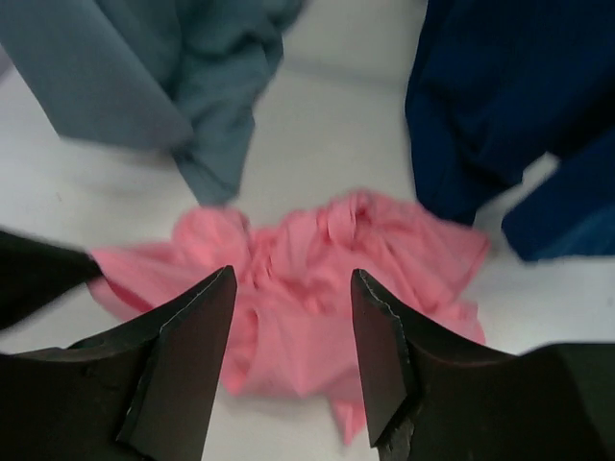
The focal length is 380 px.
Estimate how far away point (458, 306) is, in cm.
36.7
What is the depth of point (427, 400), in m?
0.060
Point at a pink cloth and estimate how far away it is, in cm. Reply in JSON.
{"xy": [291, 340], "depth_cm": 33.6}
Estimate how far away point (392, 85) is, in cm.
52.4
